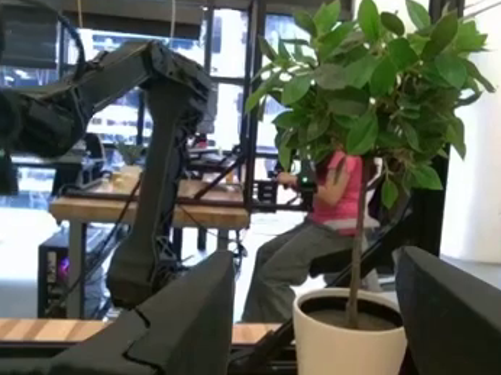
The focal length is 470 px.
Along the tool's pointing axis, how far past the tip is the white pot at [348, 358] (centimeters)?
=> 30.3 cm
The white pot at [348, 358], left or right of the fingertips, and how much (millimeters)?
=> right by 69 mm
